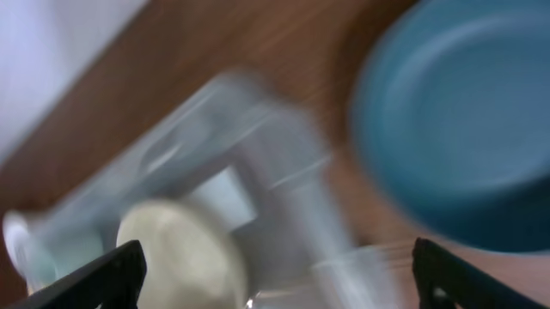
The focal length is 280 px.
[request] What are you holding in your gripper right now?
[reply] I'm not holding anything; there is nothing between the gripper's fingers.
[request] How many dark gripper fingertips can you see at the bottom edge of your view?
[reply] Two dark gripper fingertips are visible.
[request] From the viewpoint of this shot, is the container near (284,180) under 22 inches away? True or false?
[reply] True
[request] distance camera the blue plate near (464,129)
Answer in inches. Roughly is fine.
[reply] Approximately 9 inches
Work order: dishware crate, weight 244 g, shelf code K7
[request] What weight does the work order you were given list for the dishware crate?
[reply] The work order lists a weight of 244 g.
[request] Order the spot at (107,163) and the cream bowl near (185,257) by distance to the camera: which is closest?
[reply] The cream bowl near (185,257)
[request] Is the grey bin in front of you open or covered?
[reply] The grey bin is open at the top.
